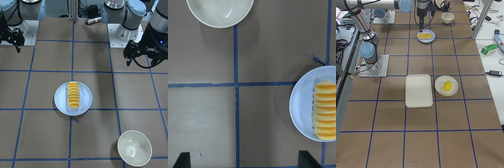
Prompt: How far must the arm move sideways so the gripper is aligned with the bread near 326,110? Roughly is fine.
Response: The left-right offset of the bread near 326,110 with respect to the end effector is 0.23 meters to the right.

